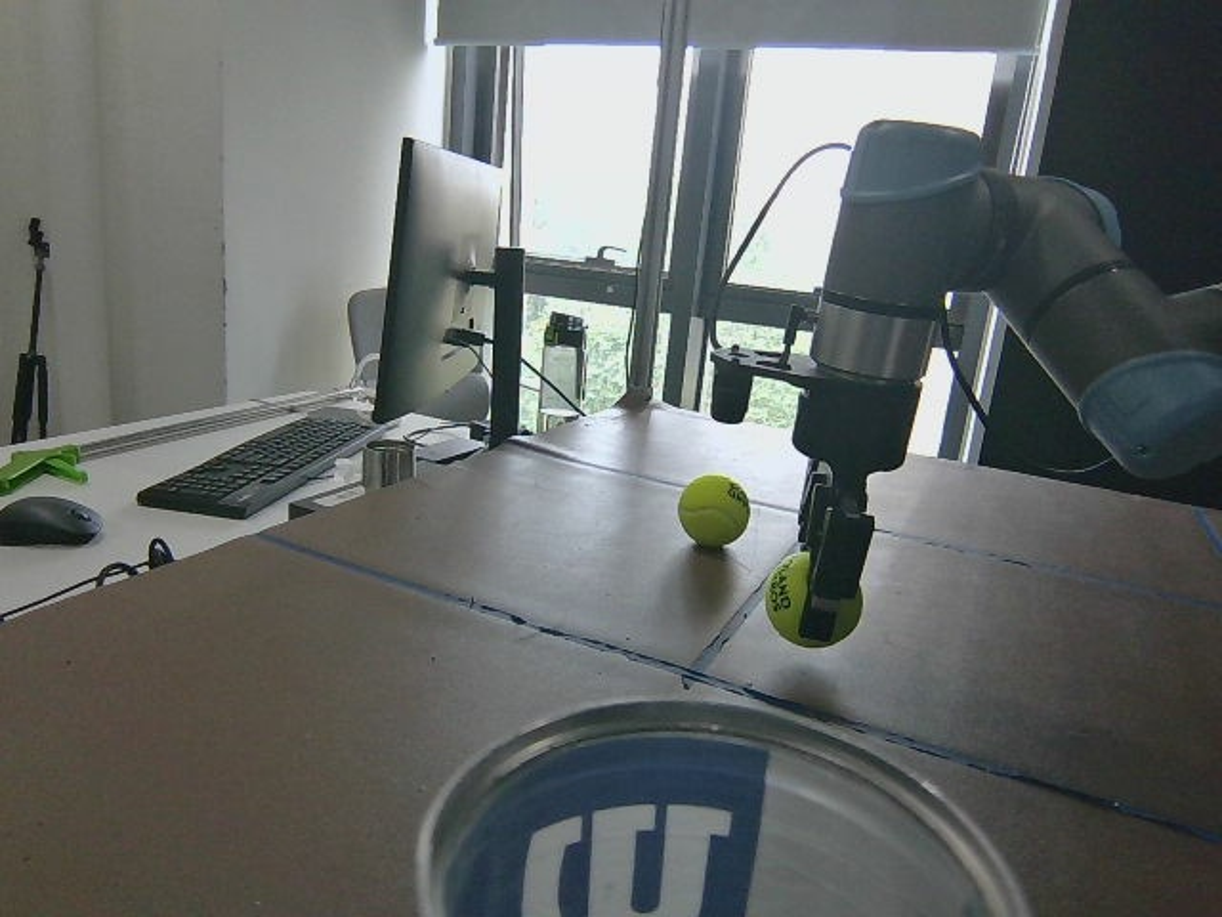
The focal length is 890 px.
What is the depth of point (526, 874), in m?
0.401
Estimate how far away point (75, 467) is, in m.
1.165
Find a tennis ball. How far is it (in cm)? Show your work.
Position in the image: (715, 507)
Edges: (689, 485), (740, 536)
Span in pixels = √((740 - 689)² + (536 - 485)²) = 72 px
Real span ≈ 6.6 cm
Depth = focal length × real span / span in pixels = 890 × 6.6 / 72 = 81.6 cm
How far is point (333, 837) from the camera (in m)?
0.412
